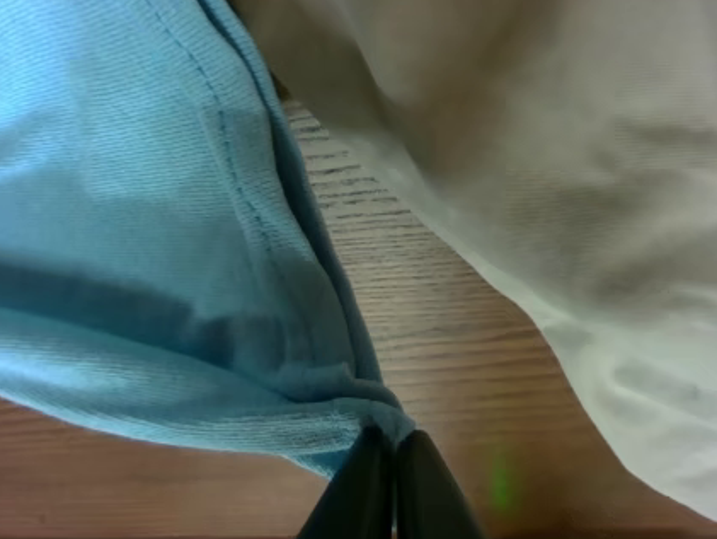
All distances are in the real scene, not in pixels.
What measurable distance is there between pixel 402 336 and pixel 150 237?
9.0cm

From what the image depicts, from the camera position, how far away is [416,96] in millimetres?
104

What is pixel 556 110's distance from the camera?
0.10 meters

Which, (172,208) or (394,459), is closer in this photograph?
(394,459)

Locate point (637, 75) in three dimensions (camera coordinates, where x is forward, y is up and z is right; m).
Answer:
(0.094, 0.034, 0.050)

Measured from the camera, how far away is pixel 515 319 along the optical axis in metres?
0.18

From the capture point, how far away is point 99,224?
0.483 feet

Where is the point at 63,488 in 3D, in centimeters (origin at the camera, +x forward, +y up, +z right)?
(30.6, -11.7, -15.7)

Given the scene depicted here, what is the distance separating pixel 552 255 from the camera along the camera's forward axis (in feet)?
0.39

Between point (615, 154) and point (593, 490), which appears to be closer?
point (615, 154)

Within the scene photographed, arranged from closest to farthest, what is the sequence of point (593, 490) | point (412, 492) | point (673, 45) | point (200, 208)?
point (412, 492)
point (673, 45)
point (200, 208)
point (593, 490)

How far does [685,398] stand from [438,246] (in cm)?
8.0

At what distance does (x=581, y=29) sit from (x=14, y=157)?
0.439 ft

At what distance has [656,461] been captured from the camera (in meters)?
0.17

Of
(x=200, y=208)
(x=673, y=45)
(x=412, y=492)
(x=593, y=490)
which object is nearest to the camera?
(x=412, y=492)

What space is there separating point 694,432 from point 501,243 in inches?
3.86

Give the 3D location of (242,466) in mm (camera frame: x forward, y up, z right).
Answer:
(273, -95, -55)

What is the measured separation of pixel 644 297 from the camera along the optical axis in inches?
4.56

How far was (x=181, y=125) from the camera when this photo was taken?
0.13 m

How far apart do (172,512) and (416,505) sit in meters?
0.30

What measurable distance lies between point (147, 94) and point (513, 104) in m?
0.08

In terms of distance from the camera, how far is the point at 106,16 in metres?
0.12

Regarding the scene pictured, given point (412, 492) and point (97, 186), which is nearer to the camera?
point (412, 492)
